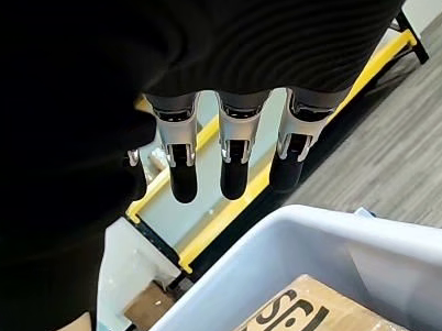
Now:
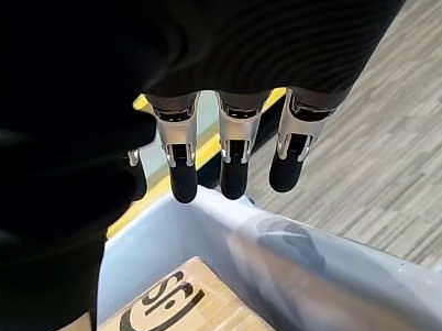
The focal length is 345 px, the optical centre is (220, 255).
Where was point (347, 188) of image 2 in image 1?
[432, 192]
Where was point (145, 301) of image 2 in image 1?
[260, 321]
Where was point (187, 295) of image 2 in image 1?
[308, 312]
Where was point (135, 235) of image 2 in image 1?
[240, 258]
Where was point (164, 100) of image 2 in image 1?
on the gripper
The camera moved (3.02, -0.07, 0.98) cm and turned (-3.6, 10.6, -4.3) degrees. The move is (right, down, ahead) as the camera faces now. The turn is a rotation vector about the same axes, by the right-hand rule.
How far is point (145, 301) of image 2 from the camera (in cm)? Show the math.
Same point in image 1: (260, 321)
Lens distortion: small
Corrected for the turn = (260, 321) rotated by (3.6, -10.6, 4.3) degrees = (192, 299)
Shift in x = 192 - 145 = 47 px
Pixels from centre = 192 - 220 = -28 px
Depth = (focal length · move right - pixels from centre · move ahead) / shift = (345 · 3.02 - (-28) · 0.98) / 47 = (1041.9 - (-27.44)) / 47 = 1069.34 / 47 = 22.8 cm
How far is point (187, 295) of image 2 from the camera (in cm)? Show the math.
Same point in image 1: (308, 312)
Lens distortion: small
Corrected for the turn = (308, 312) rotated by (3.6, -10.6, 4.3) degrees = (238, 292)
Shift in x = 238 - 187 = 51 px
Pixels from centre = 238 - 220 = 18 px
Depth = (focal length · move right - pixels from centre · move ahead) / shift = (345 · 3.02 - 18 · 0.98) / 51 = (1041.9 - 17.64) / 51 = 1024.26 / 51 = 20.1 cm
